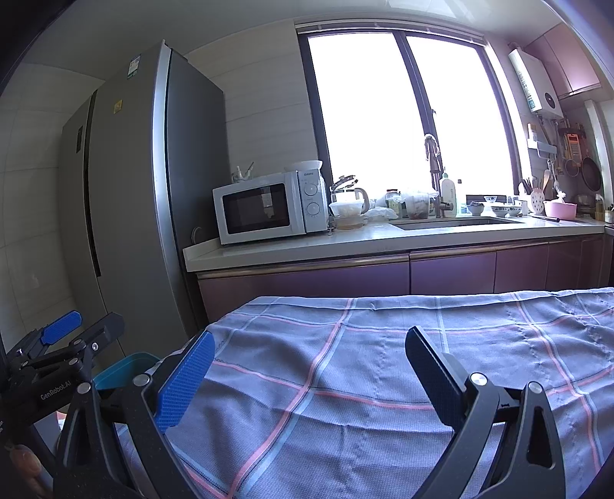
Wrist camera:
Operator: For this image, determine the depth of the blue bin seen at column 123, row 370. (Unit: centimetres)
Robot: About 37.9 centimetres from the camera.
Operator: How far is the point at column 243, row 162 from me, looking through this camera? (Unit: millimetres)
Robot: About 1204 millimetres.
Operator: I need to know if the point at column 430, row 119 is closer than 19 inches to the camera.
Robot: no
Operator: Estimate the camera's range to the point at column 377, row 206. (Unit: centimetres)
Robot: 122.1 centimetres from the camera.
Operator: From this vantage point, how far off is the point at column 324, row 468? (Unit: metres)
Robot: Depth: 0.142 metres.
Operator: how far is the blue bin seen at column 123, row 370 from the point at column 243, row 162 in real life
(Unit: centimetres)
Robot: The distance is about 116.6 centimetres.
